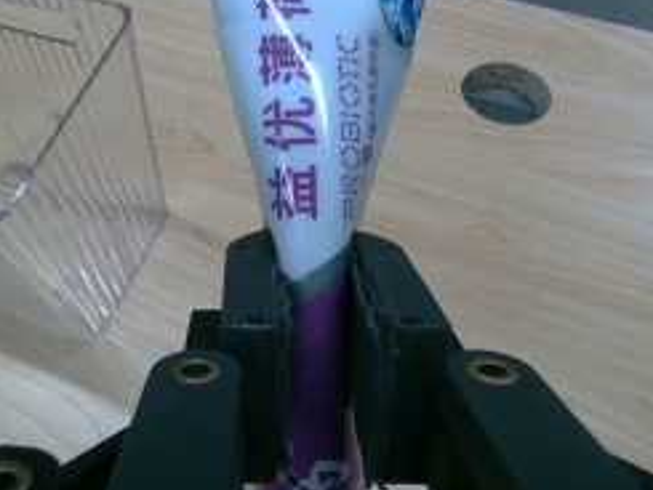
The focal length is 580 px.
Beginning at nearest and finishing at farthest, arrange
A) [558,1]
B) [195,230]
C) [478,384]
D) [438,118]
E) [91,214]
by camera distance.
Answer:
1. [478,384]
2. [91,214]
3. [195,230]
4. [438,118]
5. [558,1]

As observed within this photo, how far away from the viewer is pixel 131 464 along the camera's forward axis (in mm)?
53

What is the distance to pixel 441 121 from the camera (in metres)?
0.331

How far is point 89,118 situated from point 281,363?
14.2 centimetres

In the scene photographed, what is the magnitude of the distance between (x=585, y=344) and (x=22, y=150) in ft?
0.932

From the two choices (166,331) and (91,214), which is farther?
(166,331)

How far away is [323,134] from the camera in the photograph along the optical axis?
0.085 meters

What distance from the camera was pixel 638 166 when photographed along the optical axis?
322 millimetres

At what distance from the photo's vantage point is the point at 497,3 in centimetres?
38.3

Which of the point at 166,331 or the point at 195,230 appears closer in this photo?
the point at 166,331

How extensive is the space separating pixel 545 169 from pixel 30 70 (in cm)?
25.5

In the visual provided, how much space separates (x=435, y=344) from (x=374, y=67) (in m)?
0.040

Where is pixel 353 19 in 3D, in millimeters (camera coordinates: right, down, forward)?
(4, -32, 82)

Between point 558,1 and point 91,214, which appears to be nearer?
point 91,214

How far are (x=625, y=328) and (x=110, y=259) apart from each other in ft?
0.746

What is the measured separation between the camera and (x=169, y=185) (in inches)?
11.76

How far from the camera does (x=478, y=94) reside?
34.7cm

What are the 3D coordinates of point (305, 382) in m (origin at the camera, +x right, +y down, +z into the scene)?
(-0.004, 0.021, 0.091)

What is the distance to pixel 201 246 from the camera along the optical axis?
11.03 inches

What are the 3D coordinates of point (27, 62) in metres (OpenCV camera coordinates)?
(-0.125, -0.076, 0.228)

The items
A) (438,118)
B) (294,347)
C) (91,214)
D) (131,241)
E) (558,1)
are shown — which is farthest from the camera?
(558,1)

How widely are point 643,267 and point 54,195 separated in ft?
0.861

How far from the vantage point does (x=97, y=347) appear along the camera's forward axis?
9.79 inches
